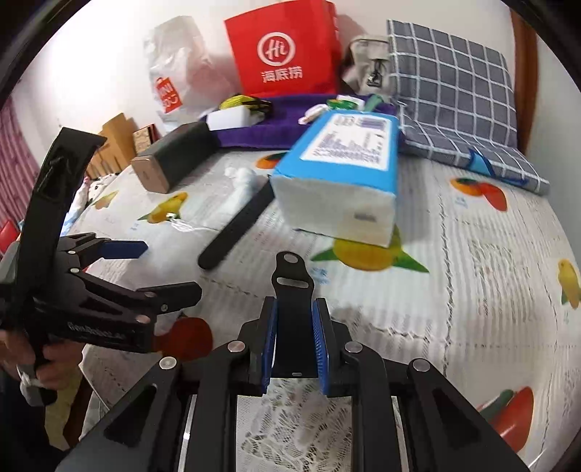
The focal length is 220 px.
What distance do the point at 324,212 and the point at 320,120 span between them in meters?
0.121

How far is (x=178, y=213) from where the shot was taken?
241mm

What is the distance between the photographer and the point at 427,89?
0.842 feet

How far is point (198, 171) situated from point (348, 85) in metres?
0.357

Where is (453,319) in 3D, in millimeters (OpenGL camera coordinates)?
(106, -48, -116)

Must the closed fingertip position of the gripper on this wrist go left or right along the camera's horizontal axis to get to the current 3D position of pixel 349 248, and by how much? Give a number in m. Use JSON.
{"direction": "right", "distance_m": 0.041}

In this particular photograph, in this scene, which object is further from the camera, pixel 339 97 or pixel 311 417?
pixel 339 97

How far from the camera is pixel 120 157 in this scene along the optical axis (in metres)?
0.766

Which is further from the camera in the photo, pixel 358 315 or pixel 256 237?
pixel 256 237

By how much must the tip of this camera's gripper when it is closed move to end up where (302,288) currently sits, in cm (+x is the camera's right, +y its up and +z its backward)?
(0.3, 1.2, -0.2)

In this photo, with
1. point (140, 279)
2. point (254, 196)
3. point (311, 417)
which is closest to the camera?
point (311, 417)

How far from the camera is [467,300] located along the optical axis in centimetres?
12.2

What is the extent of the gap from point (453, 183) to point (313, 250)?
0.188 m

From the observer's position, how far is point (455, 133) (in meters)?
0.274

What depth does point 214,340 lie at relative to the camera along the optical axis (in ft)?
0.445

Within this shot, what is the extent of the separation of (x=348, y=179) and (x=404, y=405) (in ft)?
0.412

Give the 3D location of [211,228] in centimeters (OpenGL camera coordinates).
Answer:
(-8.3, 1.8, -21.0)

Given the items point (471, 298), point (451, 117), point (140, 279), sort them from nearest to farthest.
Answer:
point (471, 298), point (140, 279), point (451, 117)

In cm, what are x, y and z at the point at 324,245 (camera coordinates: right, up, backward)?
(2.3, 0.1, -17.5)

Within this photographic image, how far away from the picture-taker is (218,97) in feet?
1.434

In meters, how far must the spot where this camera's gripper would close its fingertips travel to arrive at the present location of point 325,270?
0.042

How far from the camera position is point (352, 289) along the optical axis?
5.74 inches

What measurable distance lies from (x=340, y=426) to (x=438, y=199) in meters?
0.213

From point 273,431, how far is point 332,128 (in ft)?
0.790

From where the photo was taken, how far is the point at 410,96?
27.7 cm

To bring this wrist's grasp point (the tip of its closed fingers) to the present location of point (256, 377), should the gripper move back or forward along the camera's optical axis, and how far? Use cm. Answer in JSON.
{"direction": "back", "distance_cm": 6.3}
